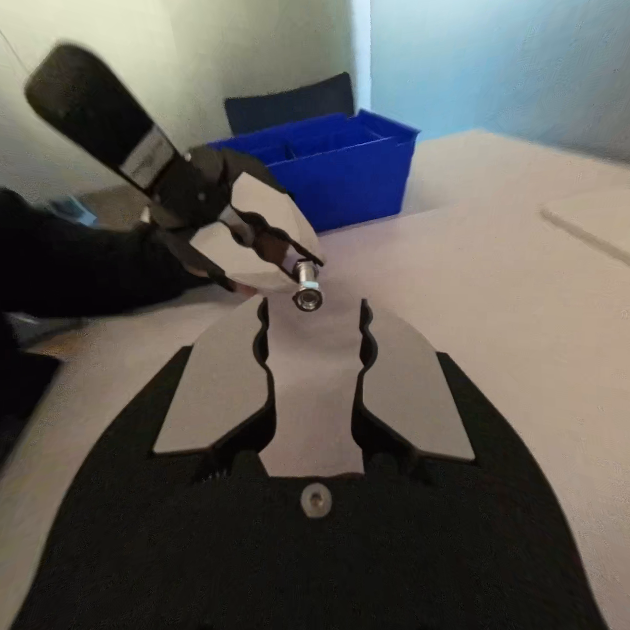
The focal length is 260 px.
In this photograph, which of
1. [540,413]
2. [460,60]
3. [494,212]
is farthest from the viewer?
[460,60]

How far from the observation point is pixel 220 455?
0.064 meters

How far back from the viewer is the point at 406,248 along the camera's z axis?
321mm

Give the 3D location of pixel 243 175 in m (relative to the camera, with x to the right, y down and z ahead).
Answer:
(-0.052, -0.102, 0.193)

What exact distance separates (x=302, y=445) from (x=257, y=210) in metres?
0.165

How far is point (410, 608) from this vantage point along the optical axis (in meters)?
0.037

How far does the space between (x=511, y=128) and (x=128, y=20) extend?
120.1 centimetres

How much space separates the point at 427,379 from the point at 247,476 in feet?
0.179

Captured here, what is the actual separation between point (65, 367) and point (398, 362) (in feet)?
1.072

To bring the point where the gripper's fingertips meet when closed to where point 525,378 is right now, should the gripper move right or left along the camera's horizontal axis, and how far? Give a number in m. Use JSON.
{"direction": "right", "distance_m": 0.153}

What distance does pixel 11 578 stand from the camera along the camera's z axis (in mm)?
149

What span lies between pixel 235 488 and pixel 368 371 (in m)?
0.047

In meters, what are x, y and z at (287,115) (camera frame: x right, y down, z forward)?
(-0.101, -0.742, 0.984)

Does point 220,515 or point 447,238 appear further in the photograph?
point 447,238

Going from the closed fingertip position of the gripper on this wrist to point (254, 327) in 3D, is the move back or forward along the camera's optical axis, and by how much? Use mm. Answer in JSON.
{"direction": "back", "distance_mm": 44}

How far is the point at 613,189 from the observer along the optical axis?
0.337m

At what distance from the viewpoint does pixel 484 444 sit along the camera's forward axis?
6.2 centimetres

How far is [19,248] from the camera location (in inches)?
10.49

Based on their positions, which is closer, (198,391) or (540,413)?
(198,391)

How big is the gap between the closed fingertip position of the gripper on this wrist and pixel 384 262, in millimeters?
192

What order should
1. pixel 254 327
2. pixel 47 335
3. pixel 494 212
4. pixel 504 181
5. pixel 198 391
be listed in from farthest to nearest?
pixel 504 181 → pixel 494 212 → pixel 47 335 → pixel 254 327 → pixel 198 391

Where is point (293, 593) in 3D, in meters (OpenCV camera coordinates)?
(-0.003, 0.041, 0.038)

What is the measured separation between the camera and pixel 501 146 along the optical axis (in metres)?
0.503

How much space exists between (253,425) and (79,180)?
1.495 m

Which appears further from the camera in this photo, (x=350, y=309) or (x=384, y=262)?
(x=384, y=262)

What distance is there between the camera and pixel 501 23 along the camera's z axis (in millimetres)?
519

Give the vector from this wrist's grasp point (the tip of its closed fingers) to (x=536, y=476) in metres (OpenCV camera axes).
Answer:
(0.048, 0.045, -0.087)
